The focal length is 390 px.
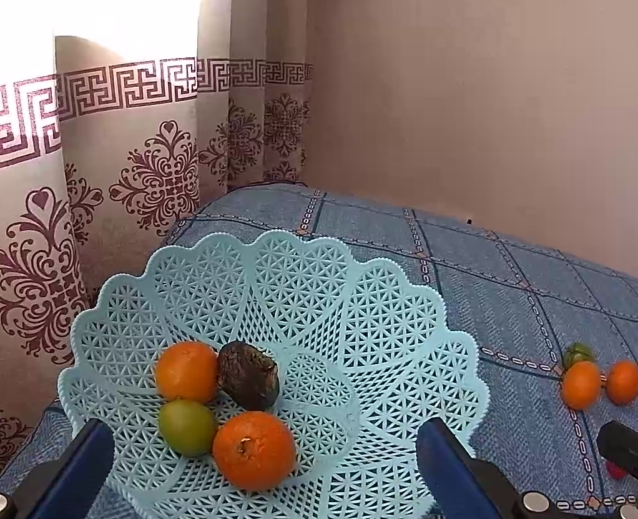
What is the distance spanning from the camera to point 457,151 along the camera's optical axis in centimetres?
116.0

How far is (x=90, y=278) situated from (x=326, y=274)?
0.944 ft

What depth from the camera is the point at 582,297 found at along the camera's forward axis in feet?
1.332

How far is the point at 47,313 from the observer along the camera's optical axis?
214 millimetres

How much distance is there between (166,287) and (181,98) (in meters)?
0.238

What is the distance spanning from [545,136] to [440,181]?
418 mm

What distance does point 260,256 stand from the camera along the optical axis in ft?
0.890

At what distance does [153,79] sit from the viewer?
13.29 inches

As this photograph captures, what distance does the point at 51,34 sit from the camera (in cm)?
16.0

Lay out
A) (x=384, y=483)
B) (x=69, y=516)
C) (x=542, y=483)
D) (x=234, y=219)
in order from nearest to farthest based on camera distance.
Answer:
(x=69, y=516) < (x=384, y=483) < (x=542, y=483) < (x=234, y=219)

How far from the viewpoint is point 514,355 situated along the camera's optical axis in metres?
0.288

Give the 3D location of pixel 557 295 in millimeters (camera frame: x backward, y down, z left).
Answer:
(-390, 31, -283)

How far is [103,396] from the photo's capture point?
0.159 metres

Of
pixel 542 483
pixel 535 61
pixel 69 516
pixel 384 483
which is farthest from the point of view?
pixel 535 61

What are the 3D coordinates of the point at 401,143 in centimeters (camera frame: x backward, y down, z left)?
(-117.9, -37.4, -27.0)

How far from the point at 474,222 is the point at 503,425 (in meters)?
1.144

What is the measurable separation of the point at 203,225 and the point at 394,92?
37.17 inches

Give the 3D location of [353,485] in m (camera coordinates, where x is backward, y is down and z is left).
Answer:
(-0.164, 0.108, -0.020)

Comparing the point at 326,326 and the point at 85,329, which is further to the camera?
the point at 326,326

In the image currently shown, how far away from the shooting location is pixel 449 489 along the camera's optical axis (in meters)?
0.083

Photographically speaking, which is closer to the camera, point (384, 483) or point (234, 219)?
point (384, 483)

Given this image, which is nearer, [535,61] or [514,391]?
[514,391]

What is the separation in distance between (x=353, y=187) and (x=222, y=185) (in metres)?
0.770
